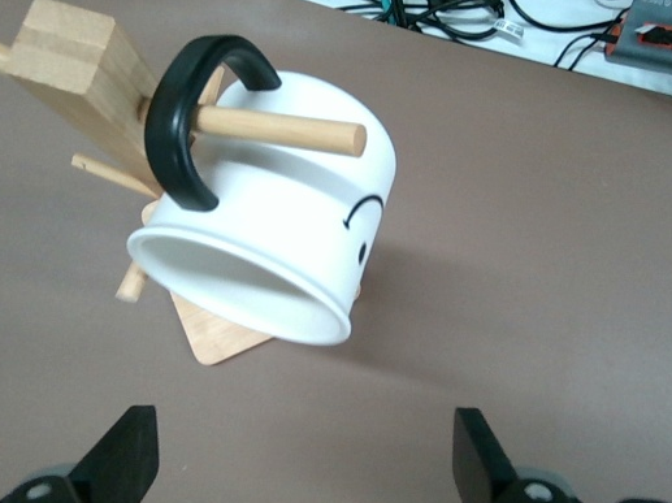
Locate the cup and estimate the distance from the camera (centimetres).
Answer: column 274, row 232, 18.1 centimeters
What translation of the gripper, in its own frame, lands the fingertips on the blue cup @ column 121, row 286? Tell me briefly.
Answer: I'd need a view that shows the blue cup, and this one doesn't.
